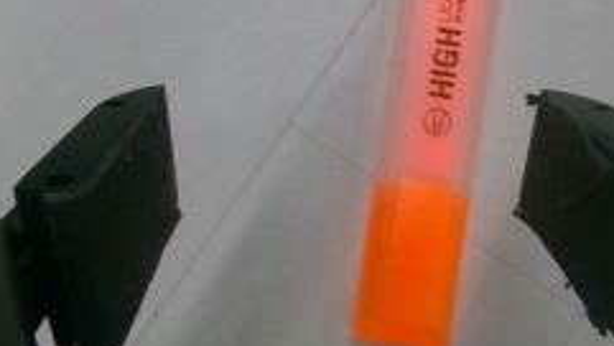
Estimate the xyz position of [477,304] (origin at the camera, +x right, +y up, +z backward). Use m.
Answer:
(0.045, -0.034, -0.144)

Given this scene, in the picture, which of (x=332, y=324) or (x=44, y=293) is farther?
(x=332, y=324)

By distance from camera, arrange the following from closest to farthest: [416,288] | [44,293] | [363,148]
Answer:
[44,293]
[416,288]
[363,148]

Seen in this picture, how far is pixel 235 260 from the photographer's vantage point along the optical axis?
0.487 feet

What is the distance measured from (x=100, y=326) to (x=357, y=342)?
7.9 centimetres

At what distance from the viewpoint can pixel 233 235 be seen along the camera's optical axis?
150 millimetres

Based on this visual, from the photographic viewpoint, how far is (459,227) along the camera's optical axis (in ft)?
0.45

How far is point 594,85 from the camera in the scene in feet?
0.50

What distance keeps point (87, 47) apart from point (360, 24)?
79 mm

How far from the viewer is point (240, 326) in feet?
0.48

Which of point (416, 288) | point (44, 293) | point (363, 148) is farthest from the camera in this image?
point (363, 148)

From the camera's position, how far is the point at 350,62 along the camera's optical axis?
0.16 meters

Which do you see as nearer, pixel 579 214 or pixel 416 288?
pixel 579 214

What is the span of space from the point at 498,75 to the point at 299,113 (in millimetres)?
56

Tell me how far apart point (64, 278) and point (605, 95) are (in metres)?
0.14

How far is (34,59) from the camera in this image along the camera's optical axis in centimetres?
16.1

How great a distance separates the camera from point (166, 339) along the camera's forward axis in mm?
146

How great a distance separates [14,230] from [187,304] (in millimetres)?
75

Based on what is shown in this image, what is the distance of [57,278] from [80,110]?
3.56 inches

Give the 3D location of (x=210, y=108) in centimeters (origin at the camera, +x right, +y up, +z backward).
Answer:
(-2.7, 1.8, -15.6)

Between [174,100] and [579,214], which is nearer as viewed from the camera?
[579,214]

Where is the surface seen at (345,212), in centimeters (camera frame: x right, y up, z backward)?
(1.0, -1.1, -14.9)

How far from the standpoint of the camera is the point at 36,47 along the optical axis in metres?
0.16
